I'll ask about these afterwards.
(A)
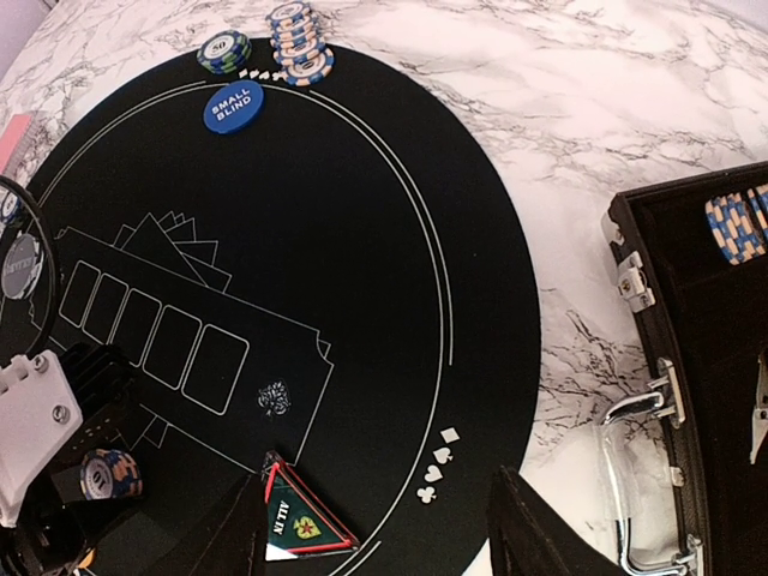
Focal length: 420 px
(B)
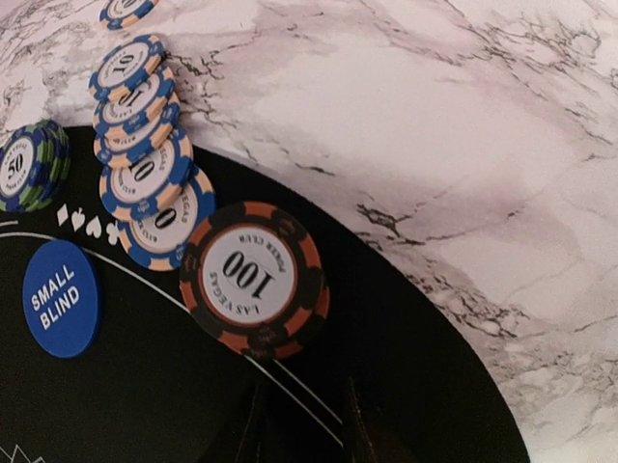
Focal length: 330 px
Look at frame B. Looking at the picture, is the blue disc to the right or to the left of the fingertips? left
